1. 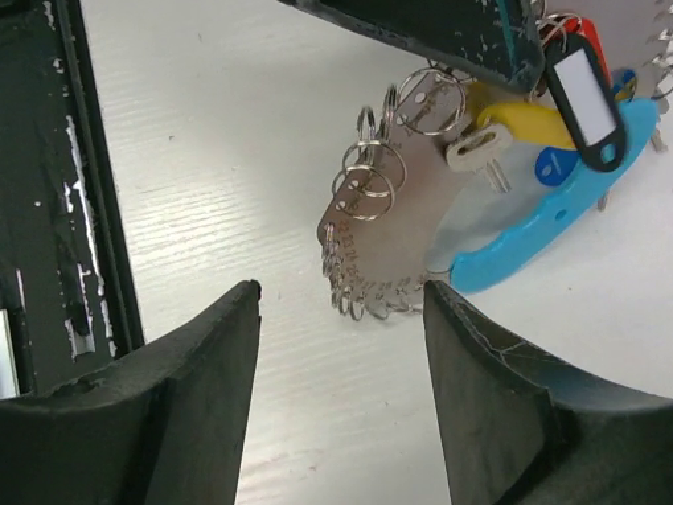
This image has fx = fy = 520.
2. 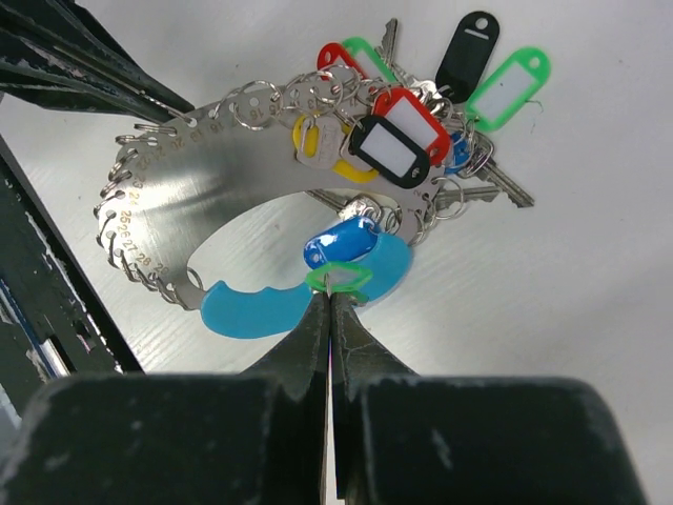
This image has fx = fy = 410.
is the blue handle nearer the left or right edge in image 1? Right
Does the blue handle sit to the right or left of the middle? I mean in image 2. Left
